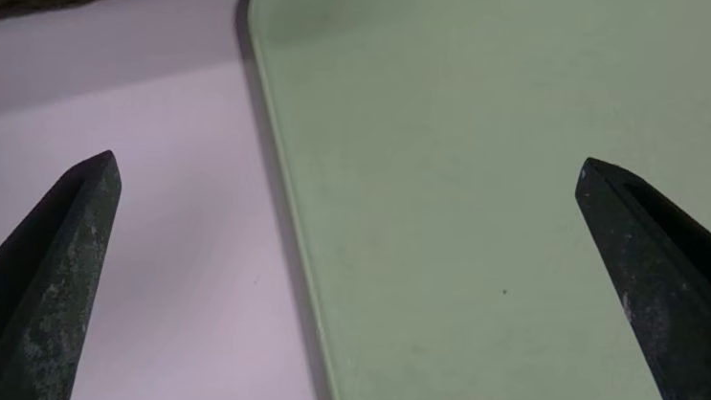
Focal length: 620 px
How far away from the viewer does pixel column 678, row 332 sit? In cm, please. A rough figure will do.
10 centimetres

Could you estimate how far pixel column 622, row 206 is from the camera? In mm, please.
112 millimetres

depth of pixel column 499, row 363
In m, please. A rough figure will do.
0.28 metres

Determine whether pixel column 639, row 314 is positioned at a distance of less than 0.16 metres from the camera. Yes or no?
yes

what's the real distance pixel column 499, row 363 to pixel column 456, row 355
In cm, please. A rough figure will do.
2 centimetres

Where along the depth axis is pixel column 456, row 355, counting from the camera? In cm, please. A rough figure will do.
28 centimetres

